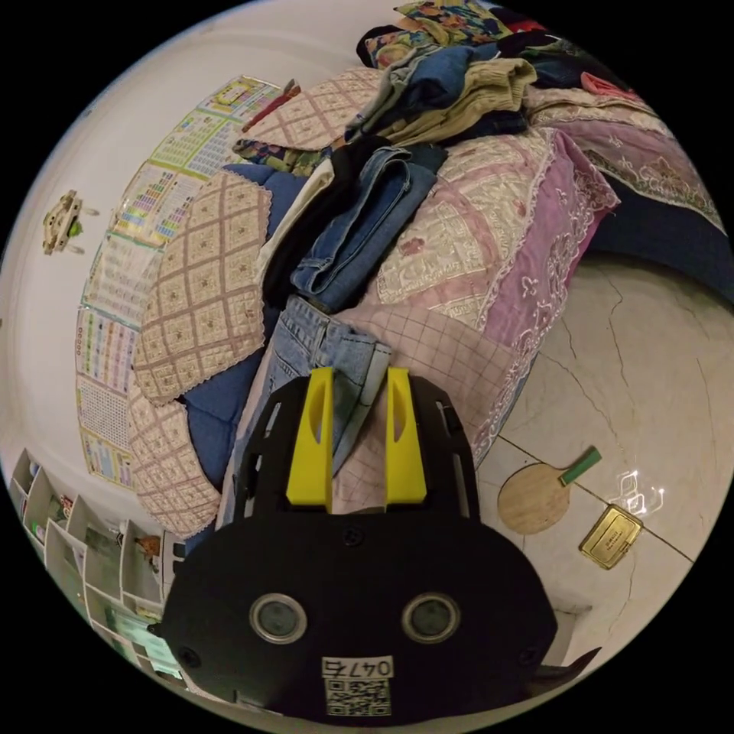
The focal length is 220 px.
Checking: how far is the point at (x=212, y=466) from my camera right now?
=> 1104 millimetres, roughly.
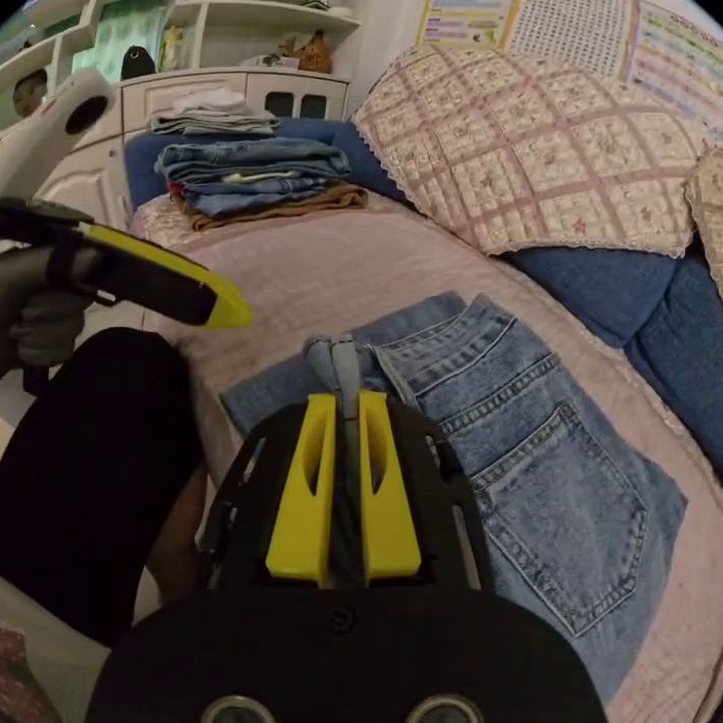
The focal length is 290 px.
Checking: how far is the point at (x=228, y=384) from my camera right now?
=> 356 millimetres, roughly.
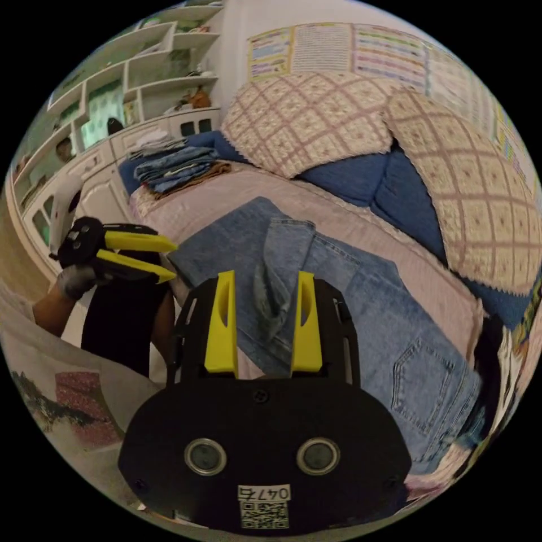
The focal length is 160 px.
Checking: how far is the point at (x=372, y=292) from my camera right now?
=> 433 millimetres, roughly.
